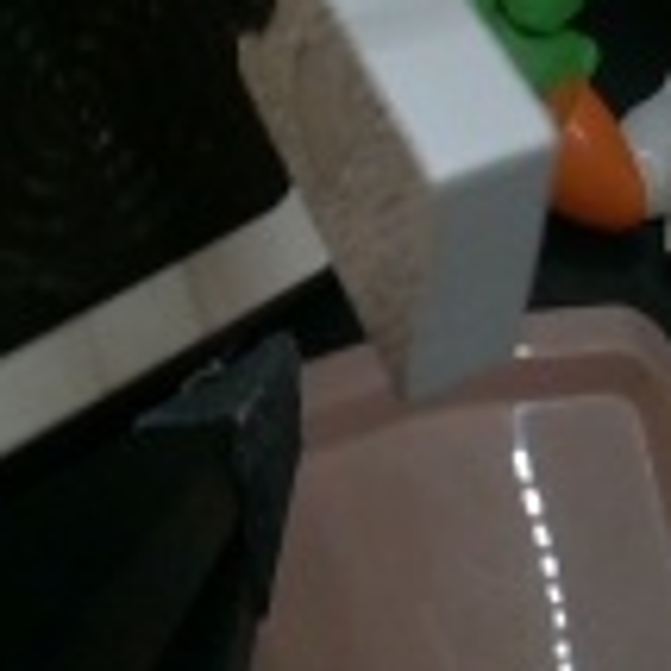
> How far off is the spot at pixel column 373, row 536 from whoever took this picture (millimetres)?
around 304 mm
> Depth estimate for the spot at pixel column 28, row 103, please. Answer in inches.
around 12.8 in
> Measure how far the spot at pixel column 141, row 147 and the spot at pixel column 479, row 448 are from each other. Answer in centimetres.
around 12.8 cm
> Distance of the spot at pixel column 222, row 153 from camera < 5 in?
no
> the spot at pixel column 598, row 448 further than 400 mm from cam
no
